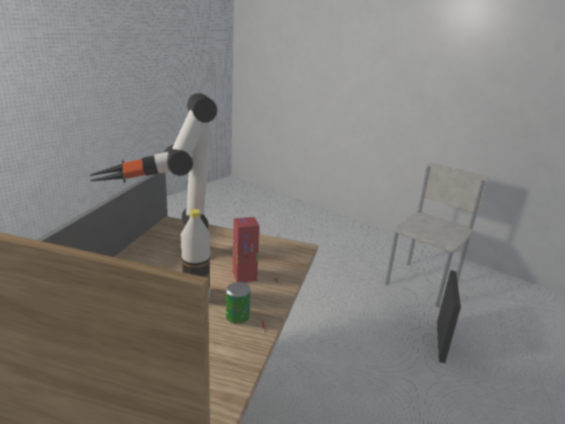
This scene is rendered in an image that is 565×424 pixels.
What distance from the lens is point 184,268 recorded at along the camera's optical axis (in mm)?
1400

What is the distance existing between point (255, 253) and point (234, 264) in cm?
10.0

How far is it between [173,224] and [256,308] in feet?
2.260

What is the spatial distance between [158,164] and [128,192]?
1.007ft

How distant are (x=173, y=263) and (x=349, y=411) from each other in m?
1.205

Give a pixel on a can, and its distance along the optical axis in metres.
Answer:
(237, 302), 1.318 metres

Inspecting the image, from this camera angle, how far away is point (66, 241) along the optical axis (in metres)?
1.403

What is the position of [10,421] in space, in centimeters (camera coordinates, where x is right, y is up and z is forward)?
(-58.8, -45.2, 95.3)

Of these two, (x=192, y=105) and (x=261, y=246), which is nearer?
(x=192, y=105)

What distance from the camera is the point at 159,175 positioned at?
188.7 cm

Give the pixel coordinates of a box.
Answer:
(245,249)

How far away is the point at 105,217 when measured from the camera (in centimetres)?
157.6

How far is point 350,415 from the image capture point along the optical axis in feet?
7.078

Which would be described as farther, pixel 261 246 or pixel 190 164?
pixel 261 246

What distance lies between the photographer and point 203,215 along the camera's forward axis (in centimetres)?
162.9

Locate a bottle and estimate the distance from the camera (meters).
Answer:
(196, 247), 1.352 meters

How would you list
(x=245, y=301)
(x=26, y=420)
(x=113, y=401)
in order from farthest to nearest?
(x=245, y=301), (x=26, y=420), (x=113, y=401)

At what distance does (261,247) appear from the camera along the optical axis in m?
1.799

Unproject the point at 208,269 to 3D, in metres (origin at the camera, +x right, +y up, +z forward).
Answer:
(-0.237, -0.186, 1.420)

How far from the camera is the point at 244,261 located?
5.010 feet
